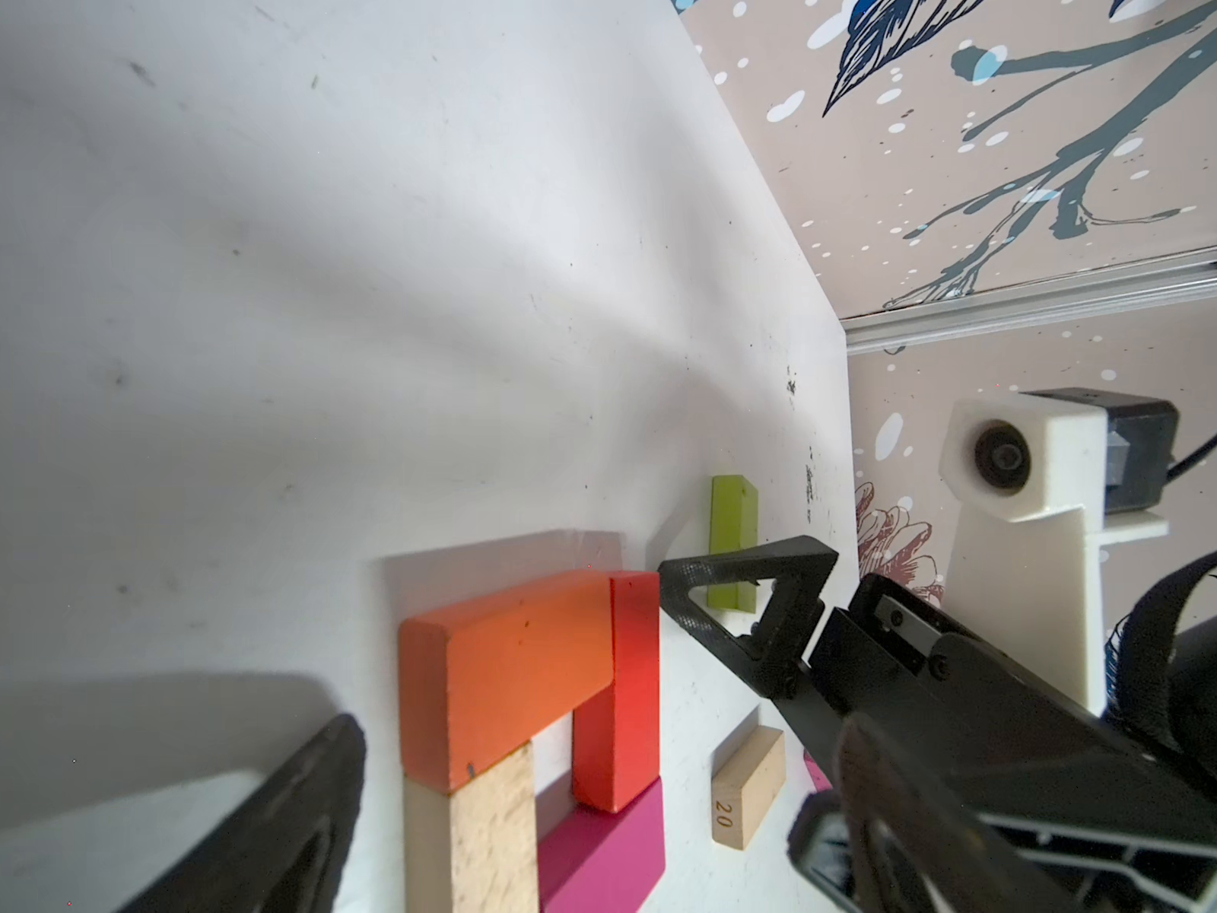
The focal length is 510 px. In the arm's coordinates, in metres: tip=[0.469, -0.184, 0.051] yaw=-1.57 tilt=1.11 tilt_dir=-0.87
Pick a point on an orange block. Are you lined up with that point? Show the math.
Orange block: at (503, 657)
Going straight down, the gripper lands at: (497, 711)
Gap right in the image ≈ 0.002 m
Gap up in the image ≈ 0.010 m
Image right, in the arm's axes = (cos(yaw), sin(yaw)) = (cos(-1.57), sin(-1.57)) = (0.001, -1.000)
Image up, in the arm's axes = (-sin(yaw), cos(yaw)) = (1.000, 0.001)
Move = gap right · image right + gap up · image up = 0.002 · (0.001, -1.000) + 0.010 · (1.000, 0.001) = (0.010, -0.002) m
Target = tip + move = (0.469, -0.184) + (0.010, -0.002) = (0.479, -0.186) m
Length of the move = √(0.010² + (-0.002)²) = 0.010 m
Lined up (within 0.02 m)? 0.010 < 0.02, so yes
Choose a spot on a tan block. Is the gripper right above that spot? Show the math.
Tan block: at (473, 828)
Going straight down, the gripper lands at: (497, 711)
Gap right in the image ≈ -0.005 m
Gap up in the image ≈ -0.019 m
Image right, in the arm's axes = (cos(yaw), sin(yaw)) = (cos(-1.57), sin(-1.57)) = (0.001, -1.000)
Image up, in the arm's axes = (-sin(yaw), cos(yaw)) = (1.000, 0.001)
Move = gap right · image right + gap up · image up = -0.005 · (0.001, -1.000) + (-0.019) · (1.000, 0.001) = (-0.019, 0.005) m
Target = tip + move = (0.469, -0.184) + (-0.019, 0.005) = (0.450, -0.179) m
Length of the move = √((-0.019)² + 0.005²) = 0.01965 m
Lined up (within 0.02 m)? 0.01965 < 0.02, so yes
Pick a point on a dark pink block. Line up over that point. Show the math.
Dark pink block: at (600, 860)
Going straight down, the gripper lands at: (497, 711)
Gap right in the image ≈ 0.041 m
Gap up in the image ≈ -0.046 m
Image right, in the arm's axes = (cos(yaw), sin(yaw)) = (cos(-1.57), sin(-1.57)) = (0.001, -1.000)
Image up, in the arm's axes = (-sin(yaw), cos(yaw)) = (1.000, 0.001)
Move = gap right · image right + gap up · image up = 0.041 · (0.001, -1.000) + (-0.046) · (1.000, 0.001) = (-0.046, -0.041) m
Target = tip + move = (0.469, -0.184) + (-0.046, -0.041) = (0.423, -0.225) m
Length of the move = √((-0.046)² + (-0.041)²) = 0.062 m
Lined up before the move (within 0.02 m)? 0.062 ≥ 0.02, so no
